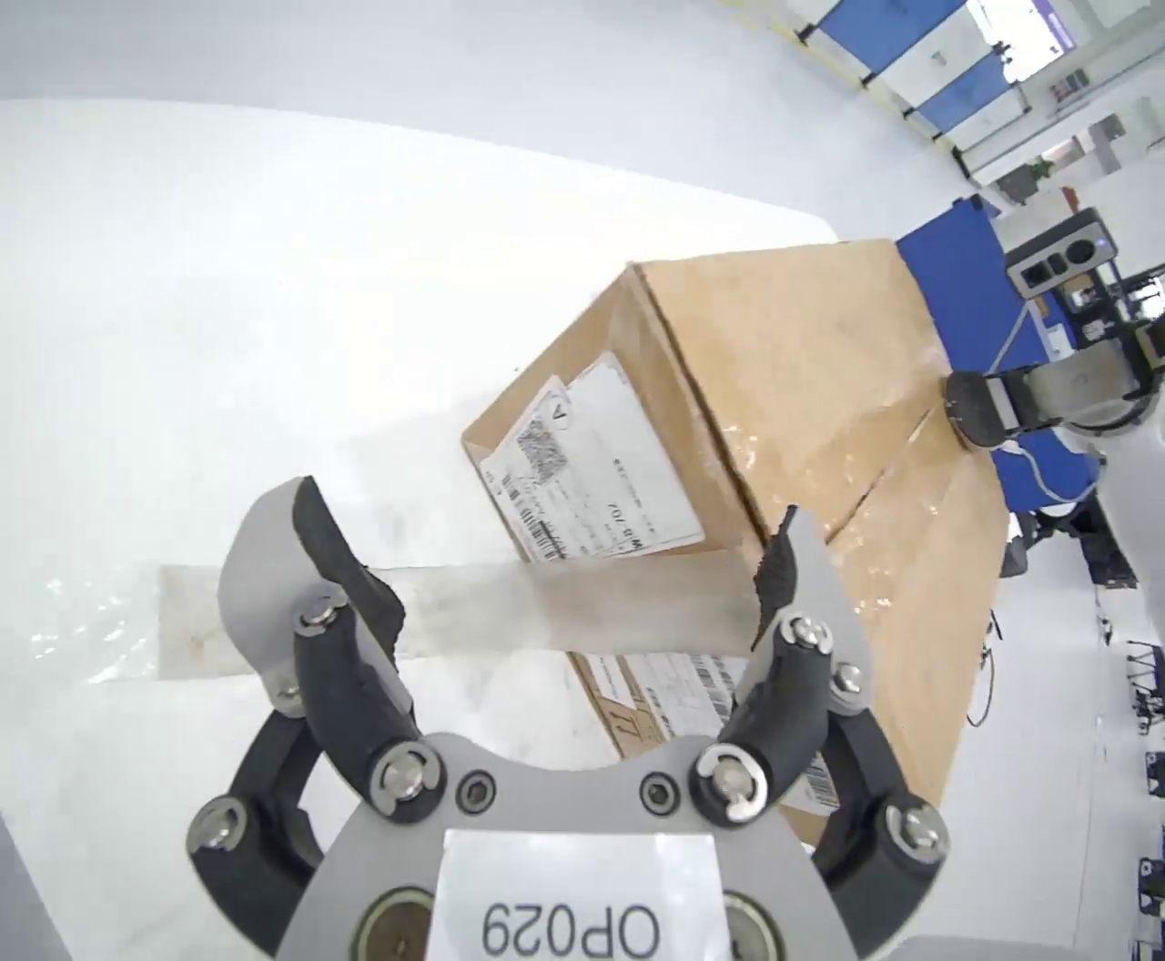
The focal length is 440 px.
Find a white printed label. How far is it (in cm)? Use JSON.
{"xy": [593, 481], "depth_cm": 18.9}
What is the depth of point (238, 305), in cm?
21.7
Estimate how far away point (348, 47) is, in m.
1.036
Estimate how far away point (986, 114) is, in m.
4.003
